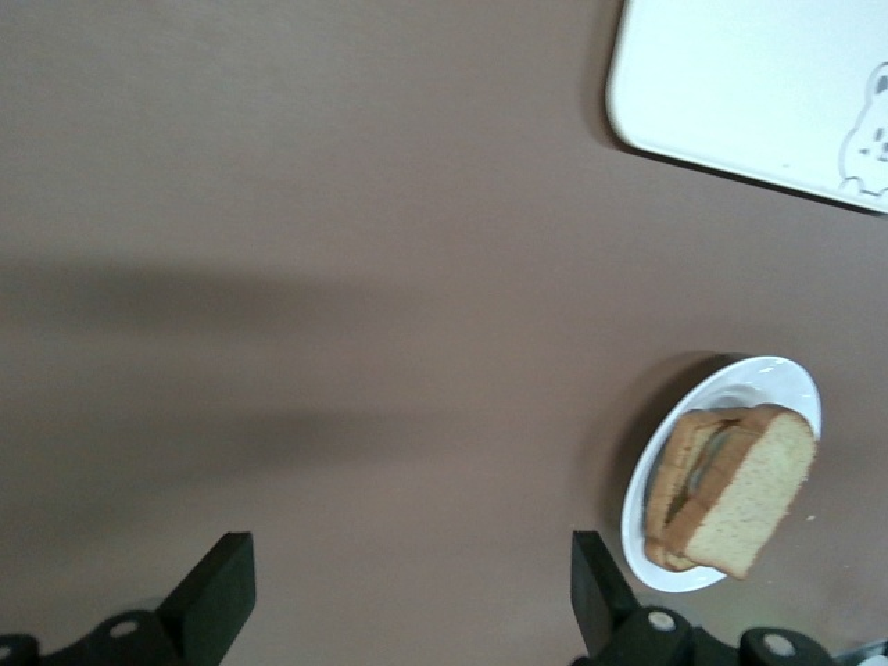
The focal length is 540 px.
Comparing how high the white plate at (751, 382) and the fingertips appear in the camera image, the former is higher.
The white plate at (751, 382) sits 38 cm from the gripper's fingertips.
